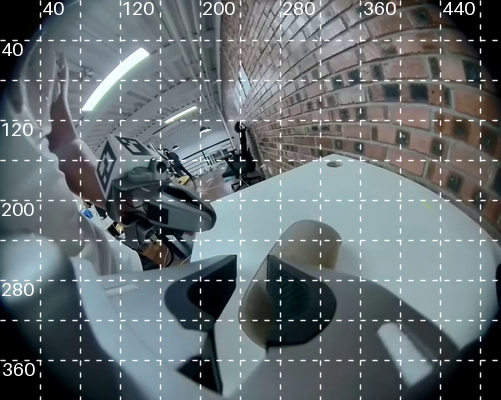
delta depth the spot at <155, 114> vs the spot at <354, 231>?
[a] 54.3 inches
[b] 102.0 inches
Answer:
b
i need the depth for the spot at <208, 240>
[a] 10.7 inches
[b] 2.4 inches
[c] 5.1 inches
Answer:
a
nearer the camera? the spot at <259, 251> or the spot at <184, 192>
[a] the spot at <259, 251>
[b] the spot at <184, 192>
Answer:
b
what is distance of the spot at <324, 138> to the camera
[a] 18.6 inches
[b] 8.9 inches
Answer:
a
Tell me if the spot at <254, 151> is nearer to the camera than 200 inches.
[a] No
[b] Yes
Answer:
b
